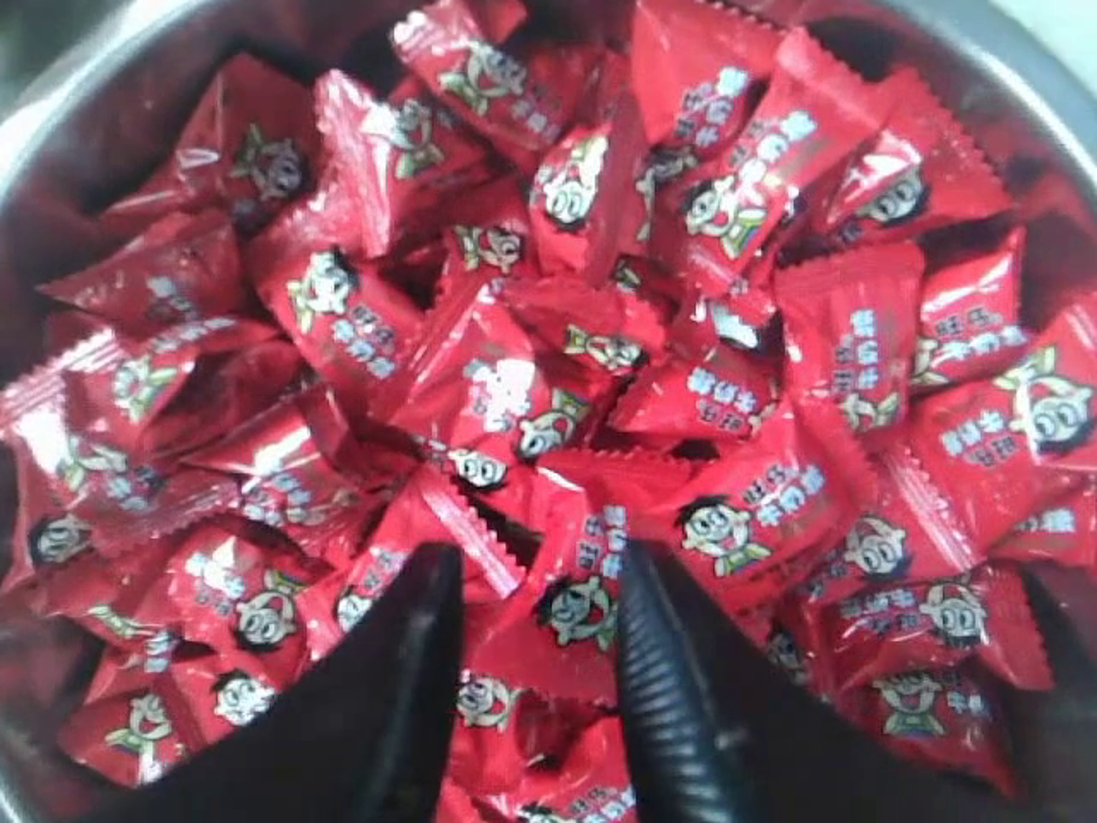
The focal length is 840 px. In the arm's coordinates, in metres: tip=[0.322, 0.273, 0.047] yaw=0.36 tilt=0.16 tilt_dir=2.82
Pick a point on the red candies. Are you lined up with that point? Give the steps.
Red candies: pixel (515, 395)
Going straight down, the gripper lands at: (558, 526)
Error right in the picture ≈ -0.009 m
Error up in the picture ≈ 0.021 m
Picture right, in the arm's axes = (cos(yaw), sin(yaw)) = (cos(0.36), sin(0.36)) = (0.936, 0.352)
Picture up, in the arm's axes = (-sin(yaw), cos(yaw)) = (-0.352, 0.936)
Move = error right × picture right + error up × picture up = -0.009 × (0.936, 0.352) + 0.021 × (-0.352, 0.936) = (-0.016, 0.016) m
Goal = tip + move = (0.322, 0.273) + (-0.016, 0.016) = (0.306, 0.289) m
Length of the move = √((-0.016)² + 0.016²) = 0.023 m
Lined up (within 0.02 m)? 0.023 ≥ 0.02, so no
